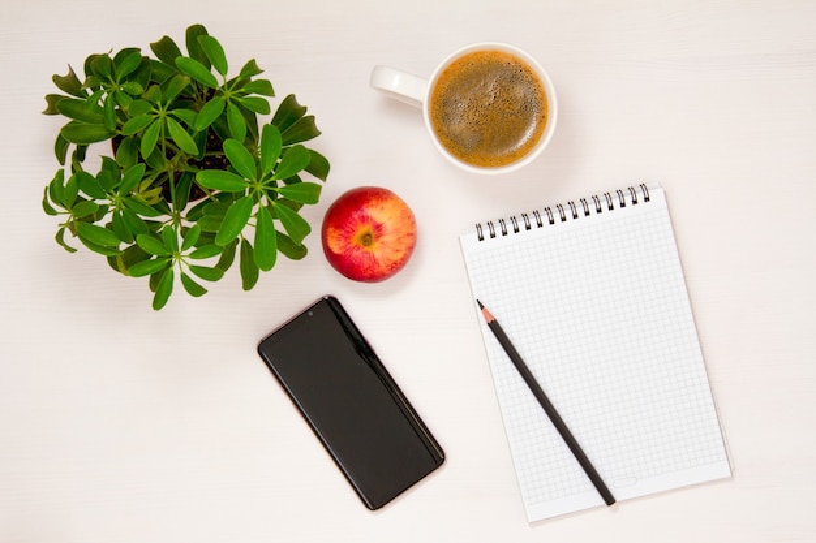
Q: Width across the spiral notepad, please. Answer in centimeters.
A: That'd be about 14.7 centimetres.
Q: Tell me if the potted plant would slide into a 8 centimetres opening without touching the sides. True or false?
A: False
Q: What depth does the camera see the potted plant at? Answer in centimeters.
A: About 70.0 centimetres from the camera.
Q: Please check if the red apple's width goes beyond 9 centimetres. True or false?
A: False
